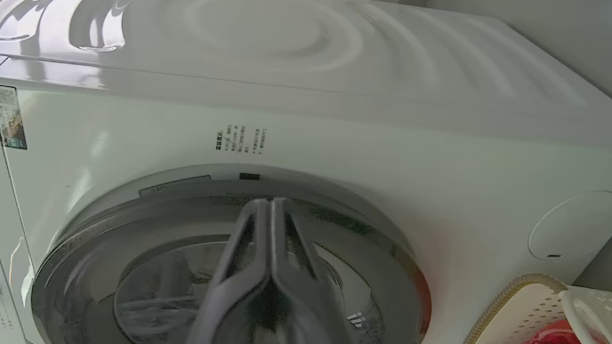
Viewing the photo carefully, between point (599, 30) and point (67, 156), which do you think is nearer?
point (67, 156)

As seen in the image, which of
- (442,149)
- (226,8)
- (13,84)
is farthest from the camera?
(226,8)

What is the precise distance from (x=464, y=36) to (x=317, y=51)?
0.889 feet

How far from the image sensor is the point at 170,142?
0.410 m

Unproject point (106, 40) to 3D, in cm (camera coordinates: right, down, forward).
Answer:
(-22.0, -14.5, 45.0)

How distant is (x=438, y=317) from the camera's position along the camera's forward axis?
615mm

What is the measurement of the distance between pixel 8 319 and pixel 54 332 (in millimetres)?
140

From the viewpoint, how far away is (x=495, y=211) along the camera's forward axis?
502 mm

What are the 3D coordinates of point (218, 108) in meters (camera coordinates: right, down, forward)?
(-0.081, -0.058, 0.392)

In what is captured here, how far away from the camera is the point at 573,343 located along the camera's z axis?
514 millimetres

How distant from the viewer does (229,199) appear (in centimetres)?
40.3

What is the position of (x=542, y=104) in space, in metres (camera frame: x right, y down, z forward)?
(0.259, -0.076, 0.509)

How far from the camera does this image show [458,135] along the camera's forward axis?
17.15 inches

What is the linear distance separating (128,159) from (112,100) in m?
0.067

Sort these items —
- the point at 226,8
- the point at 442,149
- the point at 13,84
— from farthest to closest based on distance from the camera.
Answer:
the point at 226,8, the point at 442,149, the point at 13,84

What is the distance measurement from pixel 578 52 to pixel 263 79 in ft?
1.588

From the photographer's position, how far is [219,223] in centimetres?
42.1

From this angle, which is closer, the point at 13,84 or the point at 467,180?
the point at 13,84

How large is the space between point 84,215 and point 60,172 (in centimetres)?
5.4

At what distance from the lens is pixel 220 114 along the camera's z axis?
15.56 inches

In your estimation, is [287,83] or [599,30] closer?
[287,83]

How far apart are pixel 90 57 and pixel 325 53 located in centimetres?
26.5

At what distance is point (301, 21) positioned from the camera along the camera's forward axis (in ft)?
1.961
